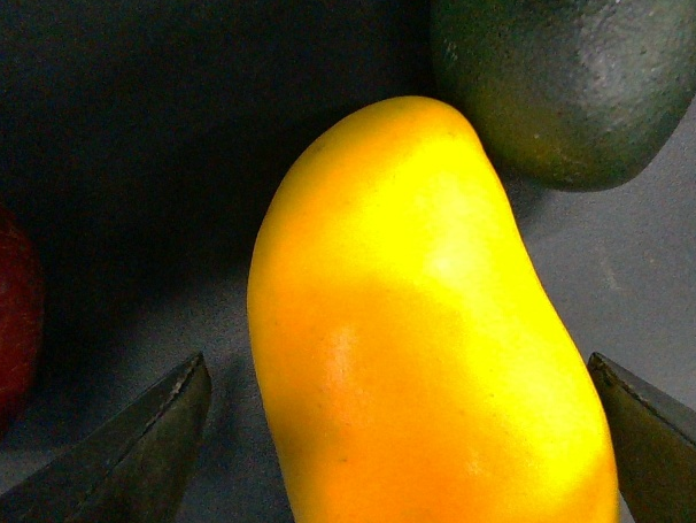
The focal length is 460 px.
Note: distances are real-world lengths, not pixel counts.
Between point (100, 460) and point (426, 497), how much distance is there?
49 millimetres

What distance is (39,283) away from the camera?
10.4 centimetres

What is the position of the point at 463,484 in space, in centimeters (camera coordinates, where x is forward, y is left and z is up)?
(6.9, -1.7, -3.4)

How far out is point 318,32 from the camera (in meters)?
0.132

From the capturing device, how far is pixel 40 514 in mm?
59

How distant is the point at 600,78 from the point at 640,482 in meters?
0.074

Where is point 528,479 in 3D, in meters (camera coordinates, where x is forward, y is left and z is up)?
(0.069, -0.028, -0.033)

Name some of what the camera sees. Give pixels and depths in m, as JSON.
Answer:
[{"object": "red fruit", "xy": [5, 314], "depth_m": 0.087}, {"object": "dark green fruit", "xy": [567, 74], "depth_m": 0.082}, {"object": "yellow mango", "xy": [418, 348], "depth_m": 0.072}]

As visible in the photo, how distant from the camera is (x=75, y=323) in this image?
4.89 inches

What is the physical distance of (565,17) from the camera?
0.262ft

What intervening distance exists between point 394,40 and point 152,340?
0.109 metres

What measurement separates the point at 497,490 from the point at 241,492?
7.6cm

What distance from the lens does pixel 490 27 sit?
8.7 cm

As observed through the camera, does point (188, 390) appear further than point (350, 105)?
No

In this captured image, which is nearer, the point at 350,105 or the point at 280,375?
the point at 280,375

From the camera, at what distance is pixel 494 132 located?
93 mm

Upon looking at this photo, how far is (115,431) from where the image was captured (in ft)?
0.241
